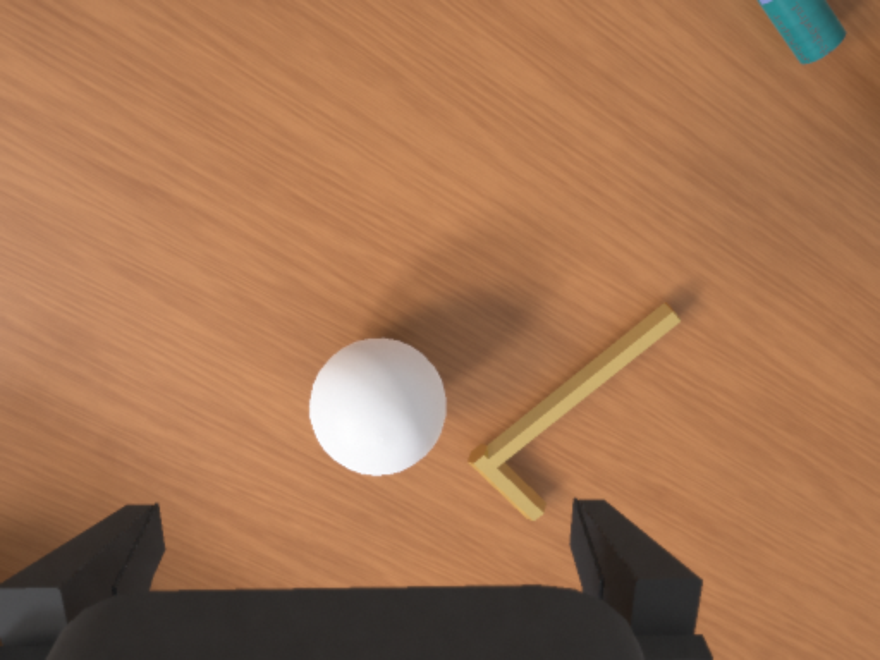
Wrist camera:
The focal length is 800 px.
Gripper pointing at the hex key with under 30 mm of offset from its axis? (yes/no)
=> no
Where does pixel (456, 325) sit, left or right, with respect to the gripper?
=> right
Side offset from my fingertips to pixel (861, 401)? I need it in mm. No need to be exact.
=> right: 173 mm
